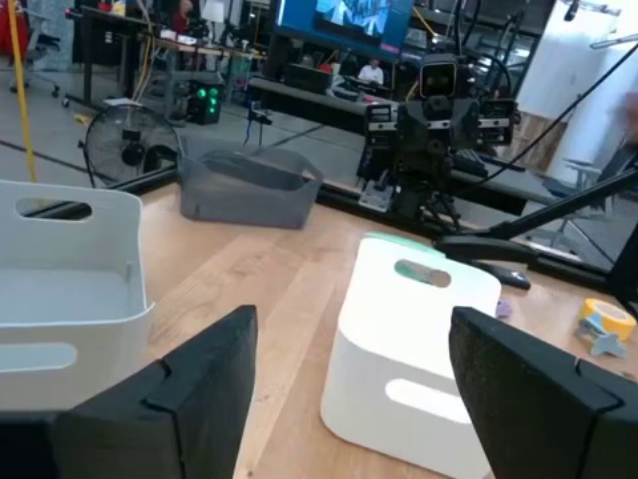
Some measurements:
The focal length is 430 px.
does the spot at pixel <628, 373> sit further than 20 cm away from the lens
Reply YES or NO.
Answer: YES
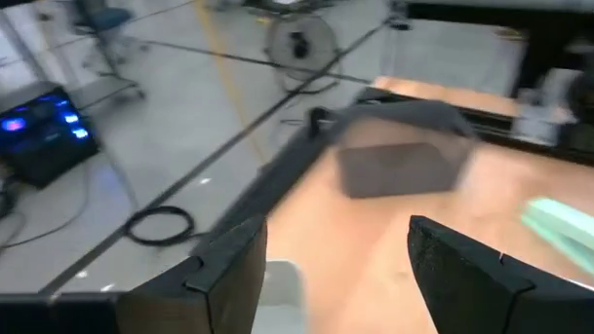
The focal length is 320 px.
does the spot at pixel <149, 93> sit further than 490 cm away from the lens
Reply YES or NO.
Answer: NO
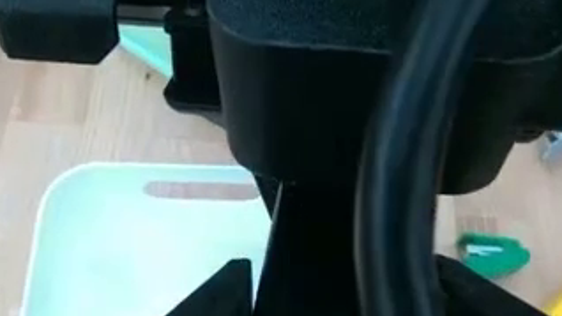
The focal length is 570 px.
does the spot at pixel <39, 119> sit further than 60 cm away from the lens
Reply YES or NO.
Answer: NO
